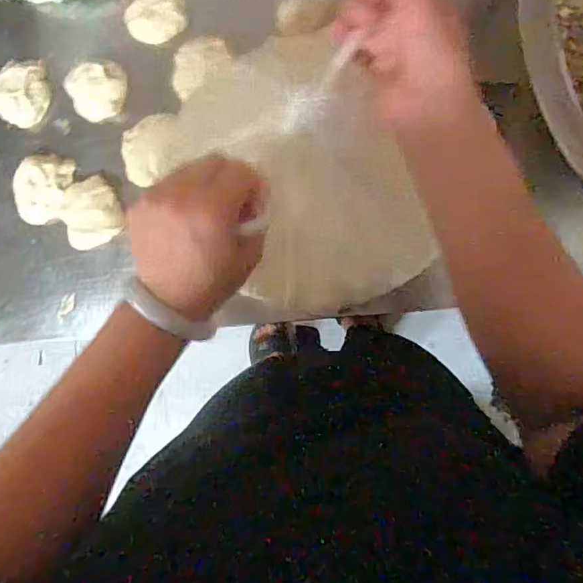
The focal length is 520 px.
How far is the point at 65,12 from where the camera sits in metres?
0.587

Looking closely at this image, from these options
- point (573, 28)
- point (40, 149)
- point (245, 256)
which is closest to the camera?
point (245, 256)

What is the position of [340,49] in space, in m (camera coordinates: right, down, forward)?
(0.031, -0.158, 0.315)

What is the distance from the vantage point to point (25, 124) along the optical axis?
0.577 m

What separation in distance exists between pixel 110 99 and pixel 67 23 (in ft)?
0.417

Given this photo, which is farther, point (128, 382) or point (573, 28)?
point (573, 28)

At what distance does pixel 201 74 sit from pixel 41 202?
0.231 metres

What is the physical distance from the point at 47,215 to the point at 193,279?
0.374 m

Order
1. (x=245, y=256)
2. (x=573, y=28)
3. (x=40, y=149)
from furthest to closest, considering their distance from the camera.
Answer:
(x=40, y=149) > (x=573, y=28) > (x=245, y=256)

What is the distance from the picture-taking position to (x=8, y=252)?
597 mm

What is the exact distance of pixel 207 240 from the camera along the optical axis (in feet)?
0.958

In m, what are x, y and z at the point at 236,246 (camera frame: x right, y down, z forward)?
(-0.033, -0.029, 0.306)

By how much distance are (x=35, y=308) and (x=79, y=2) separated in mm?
373

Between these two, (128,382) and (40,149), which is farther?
(40,149)

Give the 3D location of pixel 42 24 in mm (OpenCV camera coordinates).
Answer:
(-309, -332, 593)

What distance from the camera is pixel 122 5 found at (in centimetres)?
57.6

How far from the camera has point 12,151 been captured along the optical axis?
598 mm

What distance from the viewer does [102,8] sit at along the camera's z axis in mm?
581

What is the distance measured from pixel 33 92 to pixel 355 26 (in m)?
0.432

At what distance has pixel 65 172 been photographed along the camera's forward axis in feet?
1.893

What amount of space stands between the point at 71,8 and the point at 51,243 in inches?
11.38

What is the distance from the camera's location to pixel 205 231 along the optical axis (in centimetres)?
28.9
